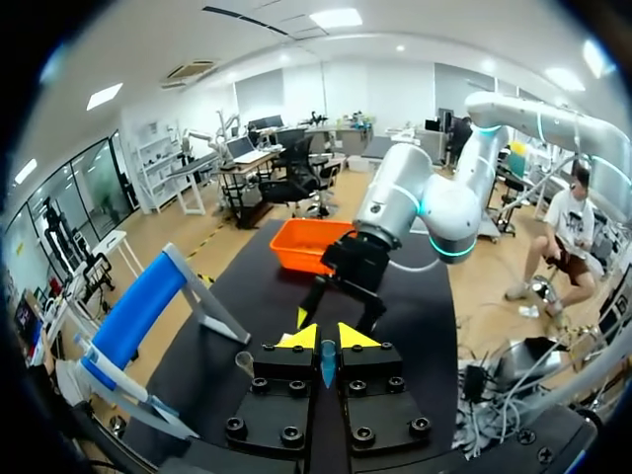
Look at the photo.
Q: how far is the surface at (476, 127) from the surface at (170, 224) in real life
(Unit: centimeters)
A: 372.9
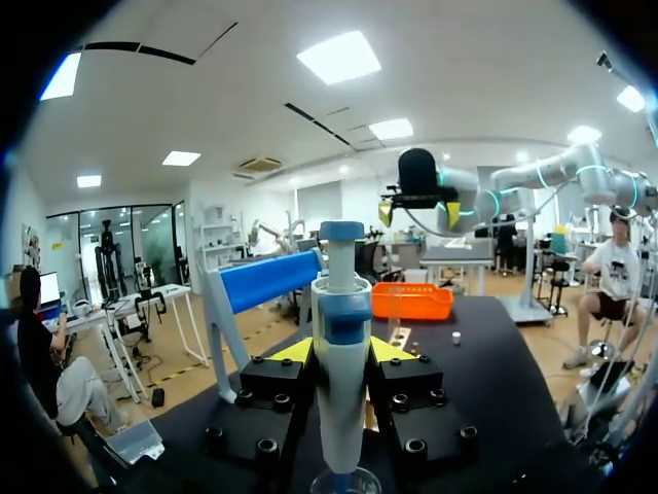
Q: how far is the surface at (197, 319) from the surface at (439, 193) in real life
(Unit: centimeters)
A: 341.5
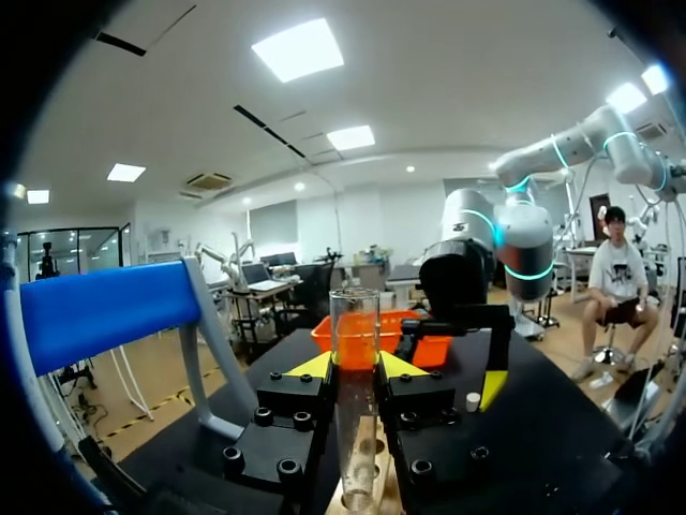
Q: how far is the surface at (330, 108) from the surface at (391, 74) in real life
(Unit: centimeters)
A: 83.3
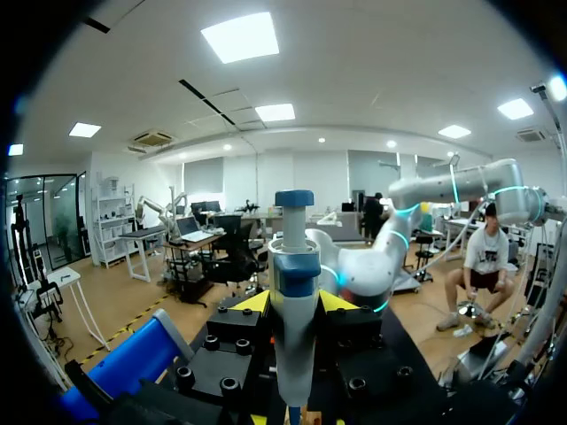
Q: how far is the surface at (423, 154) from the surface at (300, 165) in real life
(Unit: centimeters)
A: 395.8
